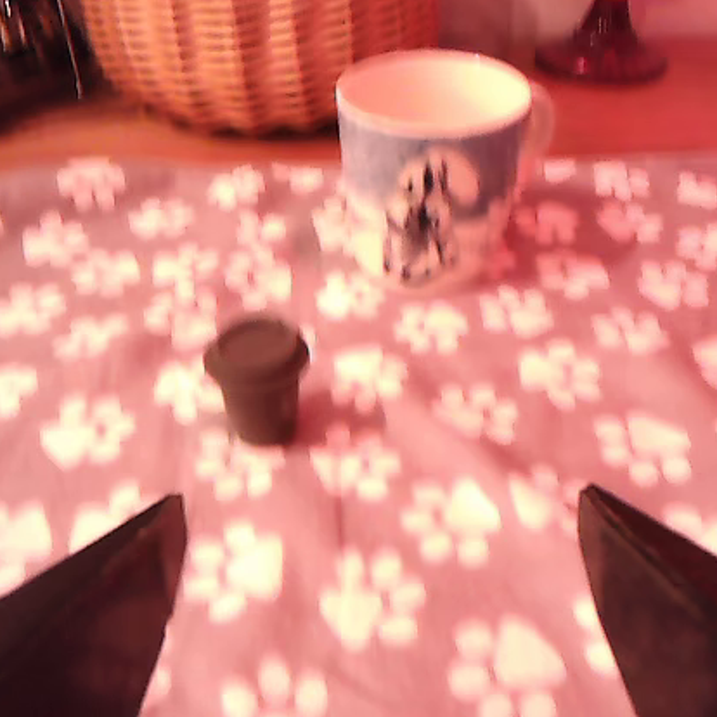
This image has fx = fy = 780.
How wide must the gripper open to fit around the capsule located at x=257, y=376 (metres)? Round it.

0.03 m.

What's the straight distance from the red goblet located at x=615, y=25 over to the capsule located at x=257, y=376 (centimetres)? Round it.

43 cm.

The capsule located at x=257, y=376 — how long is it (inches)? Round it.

2 in.

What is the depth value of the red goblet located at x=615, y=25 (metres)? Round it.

0.55 m.

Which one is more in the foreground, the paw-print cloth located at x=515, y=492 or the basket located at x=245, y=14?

The paw-print cloth.

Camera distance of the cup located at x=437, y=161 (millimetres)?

312 mm.

